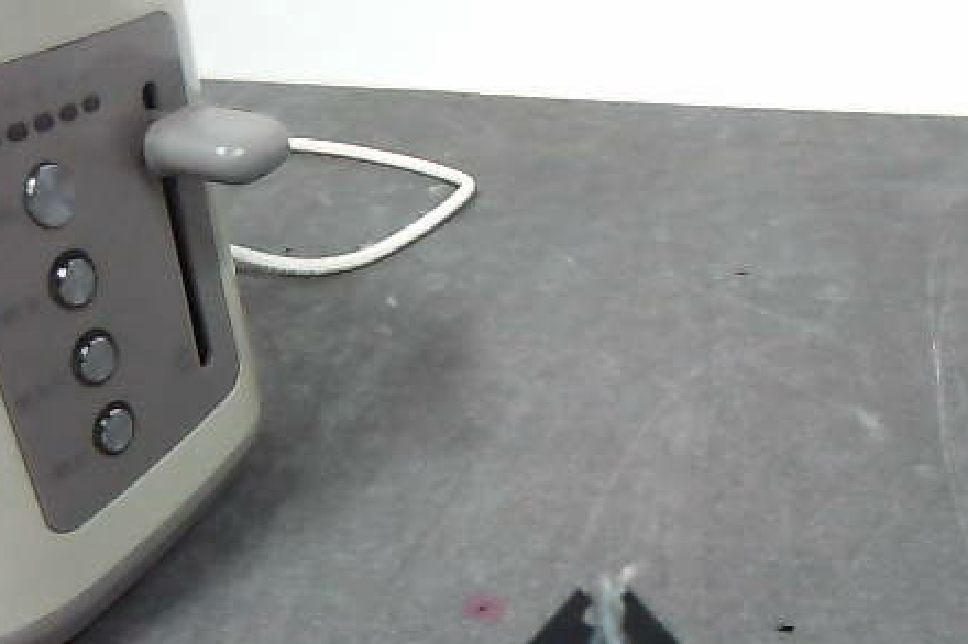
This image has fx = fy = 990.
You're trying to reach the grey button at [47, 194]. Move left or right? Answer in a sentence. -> Relative to the gripper, the grey button at [47, 194] is on the left.
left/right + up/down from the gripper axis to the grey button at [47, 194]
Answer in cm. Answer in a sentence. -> The sideways and vertical offset from the gripper's axis to the grey button at [47, 194] is 12.5 centimetres left and 3.9 centimetres up.
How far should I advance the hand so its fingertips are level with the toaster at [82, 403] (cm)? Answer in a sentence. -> In the pointing direction, the distance still to close between the jaws and the toaster at [82, 403] is 10.9 centimetres.
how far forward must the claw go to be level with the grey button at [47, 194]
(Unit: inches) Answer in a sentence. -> Depth-wise, along the approach, the grey button at [47, 194] lies in front of the fingers by 4.2 inches.
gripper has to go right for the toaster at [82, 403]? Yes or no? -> No.
